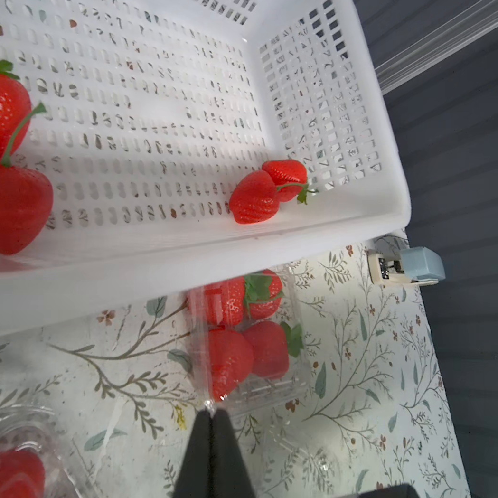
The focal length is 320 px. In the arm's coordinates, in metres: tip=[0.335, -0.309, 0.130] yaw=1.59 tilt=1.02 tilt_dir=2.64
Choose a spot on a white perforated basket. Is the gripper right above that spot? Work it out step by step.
White perforated basket: pixel (99, 277)
Spot straight below the gripper: (81, 402)
Offset right in the picture ≈ -0.035 m, ignoring height (the point only appears right of the landing spot because of the viewpoint)
Offset up in the picture ≈ 0.039 m
Picture right, in the arm's axes = (cos(yaw), sin(yaw)) = (cos(1.59), sin(1.59)) = (-0.019, 1.000)
Picture up, in the arm's axes = (-sin(yaw), cos(yaw)) = (-1.000, -0.019)
Move = offset right × picture right + offset up × picture up = -0.035 × (-0.019, 1.000) + 0.039 × (-1.000, -0.019) = (-0.038, -0.036) m
Goal = tip + move = (0.335, -0.309) + (-0.038, -0.036) = (0.297, -0.345) m
Distance to move = √((-0.038)² + (-0.036)²) = 0.052 m
Lined up (within 0.02 m)? 0.052 ≥ 0.02, so no
